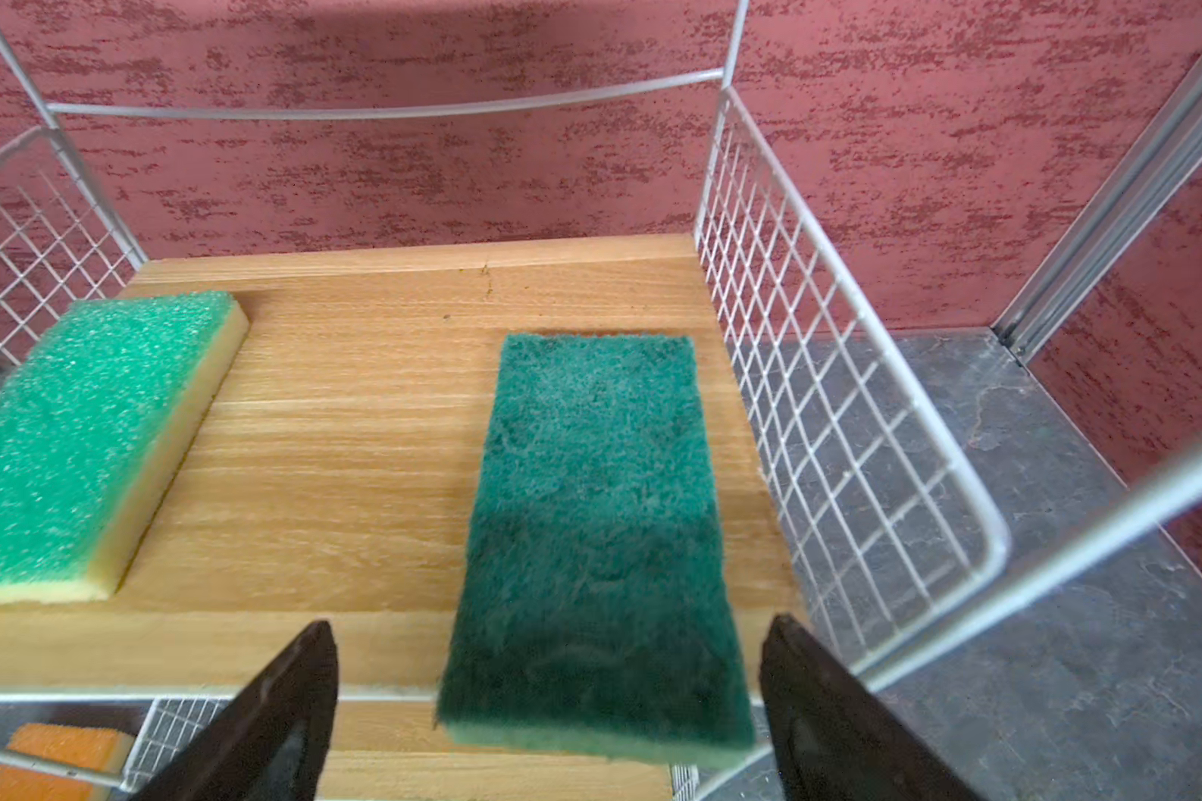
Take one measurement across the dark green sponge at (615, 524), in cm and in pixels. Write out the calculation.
Real size ≈ 11.6 cm
Edges: (592, 753), (634, 336)
Size in pixels = √((634 - 592)² + (753 - 336)²) = 419 px
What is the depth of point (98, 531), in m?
0.153
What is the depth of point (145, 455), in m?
0.172
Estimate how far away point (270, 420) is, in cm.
19.8
